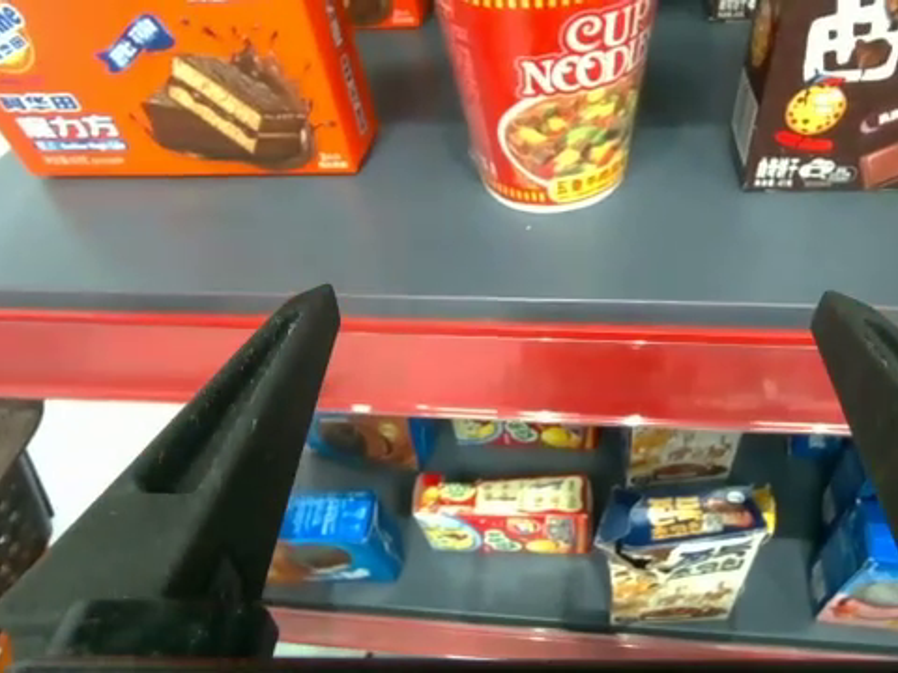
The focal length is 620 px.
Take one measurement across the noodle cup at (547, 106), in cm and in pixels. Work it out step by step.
Real size ≈ 6.6 cm
Opposite edges: (463, 106), (635, 106)
Apparent size = 635 − 463 = 172 px
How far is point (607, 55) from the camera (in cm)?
20.8
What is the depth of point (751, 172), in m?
0.255
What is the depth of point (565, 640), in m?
0.514
